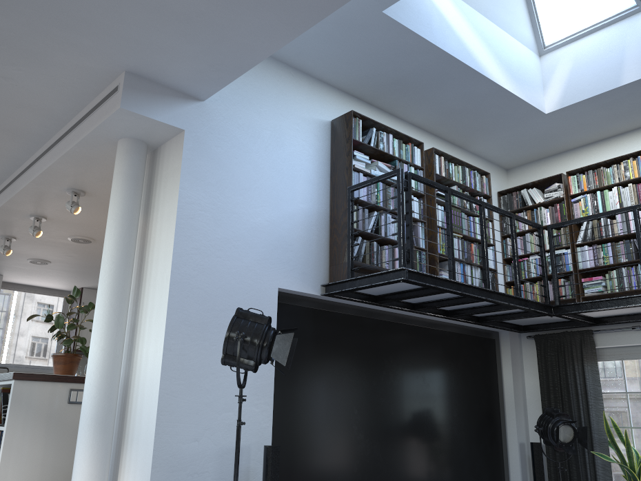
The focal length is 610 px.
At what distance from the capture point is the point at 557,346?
270 inches

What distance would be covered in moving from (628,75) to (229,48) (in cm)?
396

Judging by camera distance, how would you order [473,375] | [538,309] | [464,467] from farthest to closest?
[473,375]
[464,467]
[538,309]

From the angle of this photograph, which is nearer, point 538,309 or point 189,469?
point 189,469

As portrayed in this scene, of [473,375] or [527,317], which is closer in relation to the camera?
[527,317]

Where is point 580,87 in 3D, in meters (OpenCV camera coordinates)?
(2.65, -1.57, 6.19)

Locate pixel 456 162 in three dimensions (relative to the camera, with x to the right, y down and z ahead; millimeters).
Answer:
(1511, -862, 6760)

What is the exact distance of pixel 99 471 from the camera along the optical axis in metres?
4.23

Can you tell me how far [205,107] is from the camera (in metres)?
4.90

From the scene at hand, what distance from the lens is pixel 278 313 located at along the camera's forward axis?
5.14 m

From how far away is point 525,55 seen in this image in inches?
252

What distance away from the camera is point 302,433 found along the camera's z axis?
506 centimetres

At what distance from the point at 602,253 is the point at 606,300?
38.0 inches

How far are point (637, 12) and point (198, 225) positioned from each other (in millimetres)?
4690

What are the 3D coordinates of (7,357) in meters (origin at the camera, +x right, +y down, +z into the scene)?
(-5.27, 1.96, 10.33)

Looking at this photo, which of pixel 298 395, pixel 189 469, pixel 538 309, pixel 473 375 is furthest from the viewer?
pixel 473 375

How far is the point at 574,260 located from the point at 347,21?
3720 millimetres

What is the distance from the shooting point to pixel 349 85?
5945mm

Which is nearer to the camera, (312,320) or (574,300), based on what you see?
(312,320)

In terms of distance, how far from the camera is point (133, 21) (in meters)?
3.90

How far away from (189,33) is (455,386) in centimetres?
447

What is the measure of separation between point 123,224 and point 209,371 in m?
1.31

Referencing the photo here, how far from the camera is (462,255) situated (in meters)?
6.37
